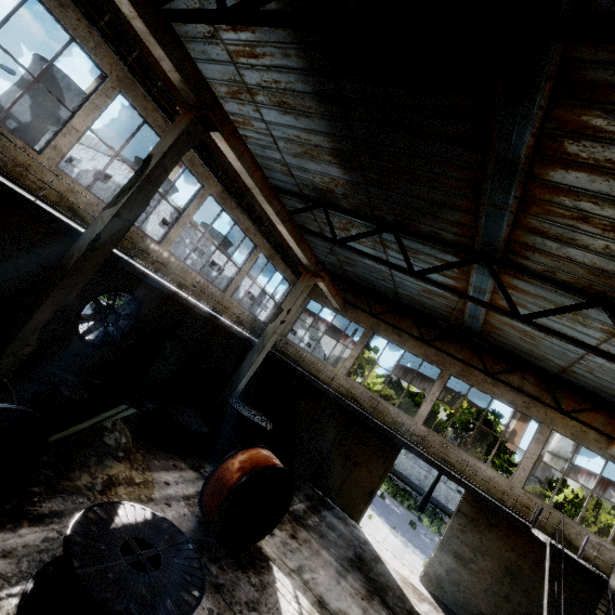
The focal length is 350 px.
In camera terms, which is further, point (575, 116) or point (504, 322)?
point (504, 322)

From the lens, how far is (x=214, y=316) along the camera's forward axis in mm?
11862

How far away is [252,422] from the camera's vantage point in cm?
1278

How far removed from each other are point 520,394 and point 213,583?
43.2ft

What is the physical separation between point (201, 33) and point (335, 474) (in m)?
16.5

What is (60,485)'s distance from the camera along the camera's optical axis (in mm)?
6447

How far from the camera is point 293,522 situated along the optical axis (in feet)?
36.6

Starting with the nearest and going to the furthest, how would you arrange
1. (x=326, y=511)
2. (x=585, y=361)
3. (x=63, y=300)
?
(x=63, y=300) → (x=585, y=361) → (x=326, y=511)

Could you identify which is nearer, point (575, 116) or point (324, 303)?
point (575, 116)

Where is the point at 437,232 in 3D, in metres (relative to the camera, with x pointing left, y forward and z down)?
(-3.82, 10.15, -2.22)

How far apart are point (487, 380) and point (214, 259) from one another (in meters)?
36.6

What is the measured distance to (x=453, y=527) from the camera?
13437mm

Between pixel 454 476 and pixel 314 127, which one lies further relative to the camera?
pixel 454 476

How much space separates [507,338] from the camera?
13.9 metres

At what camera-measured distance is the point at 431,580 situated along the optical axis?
42.9ft

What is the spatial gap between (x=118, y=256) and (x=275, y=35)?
19.6 ft

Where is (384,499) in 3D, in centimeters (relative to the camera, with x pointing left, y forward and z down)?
(-538, 2432, 1339)

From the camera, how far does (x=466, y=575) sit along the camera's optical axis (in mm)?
12786

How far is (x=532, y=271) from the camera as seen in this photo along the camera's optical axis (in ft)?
30.1

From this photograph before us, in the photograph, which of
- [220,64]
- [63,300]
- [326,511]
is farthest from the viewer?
[326,511]

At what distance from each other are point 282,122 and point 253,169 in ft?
5.08

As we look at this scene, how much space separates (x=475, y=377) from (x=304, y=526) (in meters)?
9.27

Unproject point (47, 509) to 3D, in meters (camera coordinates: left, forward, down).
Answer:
(4.34, 5.81, 3.35)
